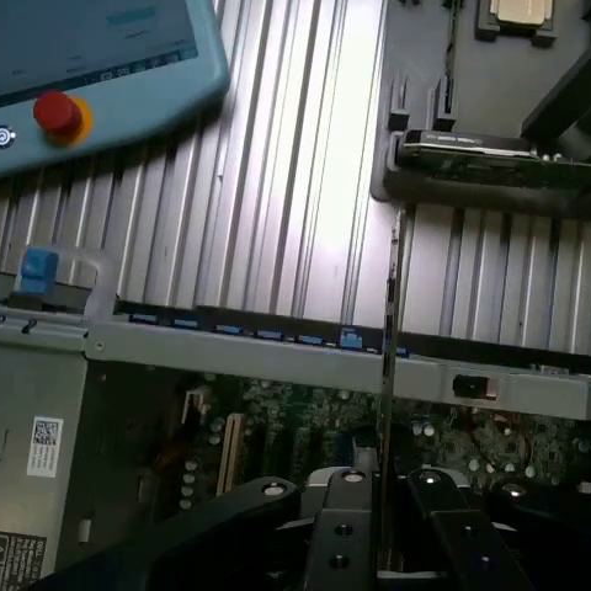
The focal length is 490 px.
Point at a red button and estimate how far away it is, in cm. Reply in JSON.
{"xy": [56, 113], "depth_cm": 33.9}
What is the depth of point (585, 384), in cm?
21.3
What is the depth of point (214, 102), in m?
0.394
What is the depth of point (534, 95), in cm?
38.9
